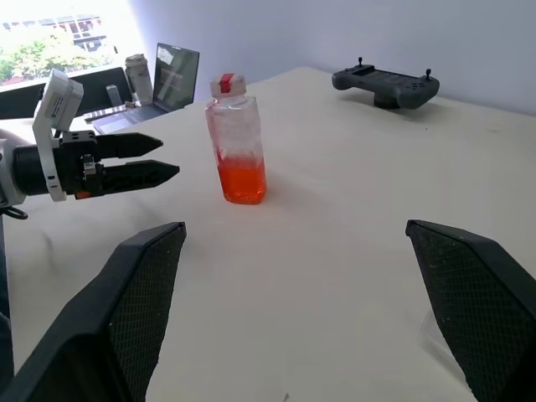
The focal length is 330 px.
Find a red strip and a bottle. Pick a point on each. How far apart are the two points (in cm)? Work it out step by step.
Red strip: pixel (226, 79), depth ≈ 36.3 cm
Bottle: pixel (233, 119), depth ≈ 37.5 cm
Difference in the image plane ≈ 4.1 cm
Depth difference = 37.5 − 36.3 = 1.2 cm
Distance = √(difference in the image plane² + depth difference²) = √(4.1² + 1.2²) = 4.3 cm
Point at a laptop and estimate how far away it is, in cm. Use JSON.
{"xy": [177, 63], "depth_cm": 111.2}
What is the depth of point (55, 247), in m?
0.400
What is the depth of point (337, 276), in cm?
31.8
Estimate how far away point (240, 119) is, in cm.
37.7
